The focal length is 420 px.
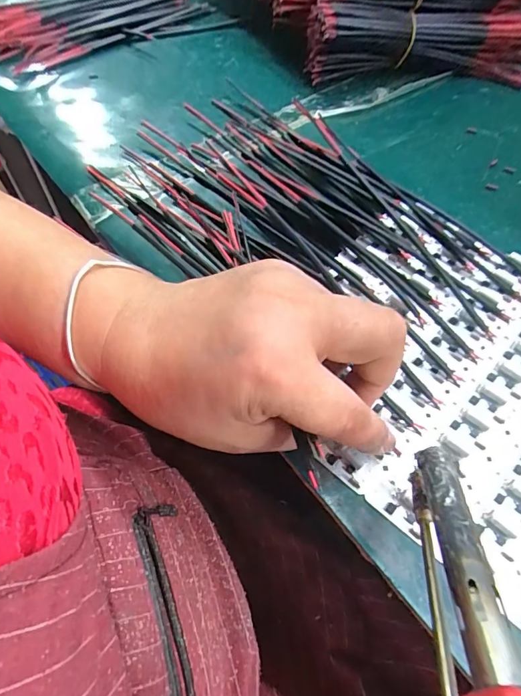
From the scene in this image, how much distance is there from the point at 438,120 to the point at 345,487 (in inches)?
13.21

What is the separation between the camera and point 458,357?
248 mm

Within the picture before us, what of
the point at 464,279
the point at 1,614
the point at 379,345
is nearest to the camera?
the point at 1,614

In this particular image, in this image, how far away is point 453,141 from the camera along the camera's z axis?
372 millimetres

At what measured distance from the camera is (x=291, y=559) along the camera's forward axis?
281mm

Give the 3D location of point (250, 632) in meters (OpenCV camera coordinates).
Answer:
(-0.006, 0.168, 0.227)

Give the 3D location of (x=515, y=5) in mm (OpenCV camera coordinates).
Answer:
(217, -290, 418)

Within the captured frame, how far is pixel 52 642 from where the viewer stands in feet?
0.355

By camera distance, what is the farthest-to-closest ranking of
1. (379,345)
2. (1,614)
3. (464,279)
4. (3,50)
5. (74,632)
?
1. (3,50)
2. (464,279)
3. (379,345)
4. (74,632)
5. (1,614)

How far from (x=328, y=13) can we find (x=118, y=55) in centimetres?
19.5

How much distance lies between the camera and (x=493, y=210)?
1.074 ft

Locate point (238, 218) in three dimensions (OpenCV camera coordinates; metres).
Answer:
(-0.017, -0.088, 0.307)

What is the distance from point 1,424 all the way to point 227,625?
18.1 cm

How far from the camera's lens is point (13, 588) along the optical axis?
104 millimetres

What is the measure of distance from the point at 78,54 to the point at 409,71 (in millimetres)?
304

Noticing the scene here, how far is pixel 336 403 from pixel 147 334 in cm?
8.5

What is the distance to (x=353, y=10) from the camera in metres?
0.380

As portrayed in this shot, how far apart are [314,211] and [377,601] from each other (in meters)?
0.278

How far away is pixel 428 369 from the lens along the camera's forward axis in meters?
0.242

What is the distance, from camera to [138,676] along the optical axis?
0.152 meters

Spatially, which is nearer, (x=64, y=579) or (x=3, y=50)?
(x=64, y=579)

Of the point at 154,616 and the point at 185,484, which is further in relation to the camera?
the point at 185,484
